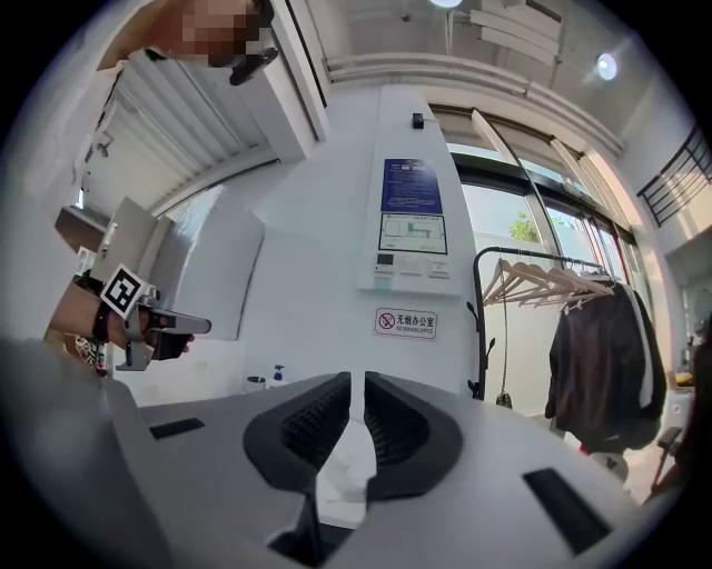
<question>Please verify whether the lens is less than 410 mm from the point at (x=353, y=175).</question>
<answer>no</answer>
<question>The point at (x=378, y=202) and the clothes rack at (x=482, y=322): distance, in mm? A rough figure will do. Just the number.</question>
<answer>716</answer>
<question>Find the depth of the clothes rack at (x=482, y=322). Give it in mm. A rough figure will do. Just the number.</question>
<answer>520</answer>
<question>I want to know how far the point at (x=464, y=182) is from the point at (x=353, y=175). Give it in mm. A rough figure will do. Just the number.</question>
<answer>1059</answer>
<question>The point at (x=477, y=293) is how far from the camera, in mm? A rough figure will do. Just the number.</question>
<answer>561</answer>
<question>Find which of the point at (x=464, y=182) and the point at (x=510, y=313) lies farther from the camera.</question>
<answer>point at (x=464, y=182)</answer>
<question>how far behind the point at (x=422, y=281), depth-wise, is the point at (x=378, y=202), in mm? A rough figure will do. Just the number.</question>
<answer>156</answer>
<question>Please estimate how far the point at (x=422, y=281) lies from the point at (x=510, y=313). Give it in mm. A rough figure will do. Just the number.</question>
<answer>531</answer>
